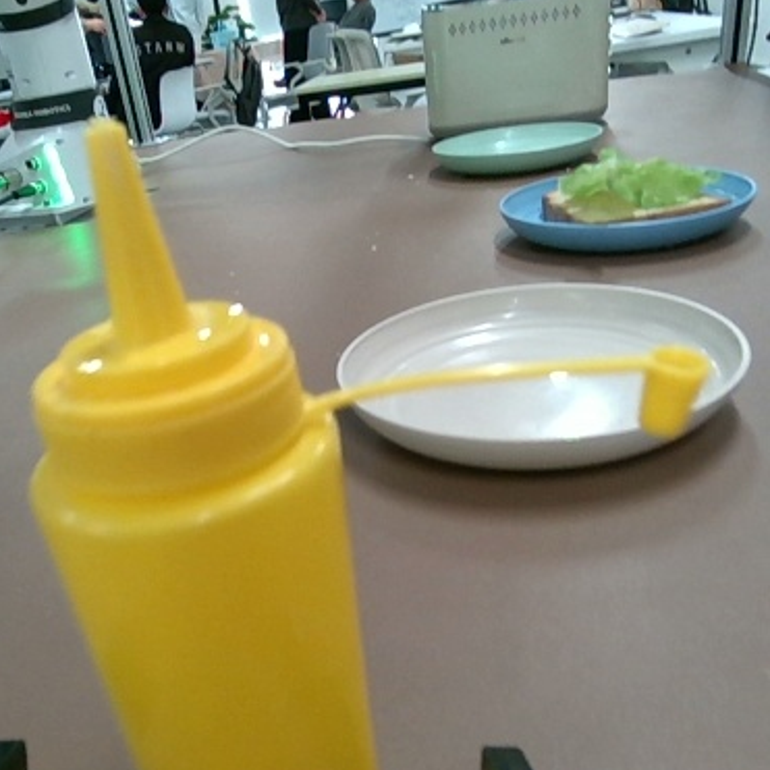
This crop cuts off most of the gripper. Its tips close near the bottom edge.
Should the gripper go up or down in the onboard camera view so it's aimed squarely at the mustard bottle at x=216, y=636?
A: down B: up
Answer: B
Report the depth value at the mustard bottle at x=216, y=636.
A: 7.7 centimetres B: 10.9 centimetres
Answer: B
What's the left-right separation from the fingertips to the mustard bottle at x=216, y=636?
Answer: 0.3 centimetres to the left
